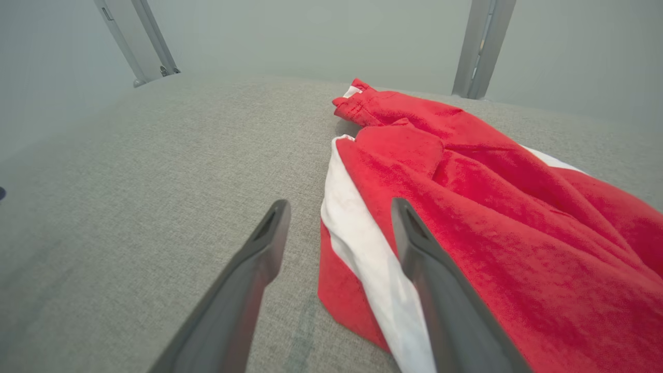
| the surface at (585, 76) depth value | 47.2 centimetres |
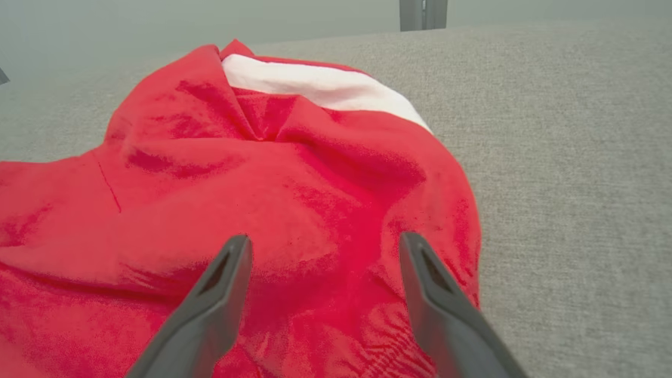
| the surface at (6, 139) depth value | 31.8 centimetres |
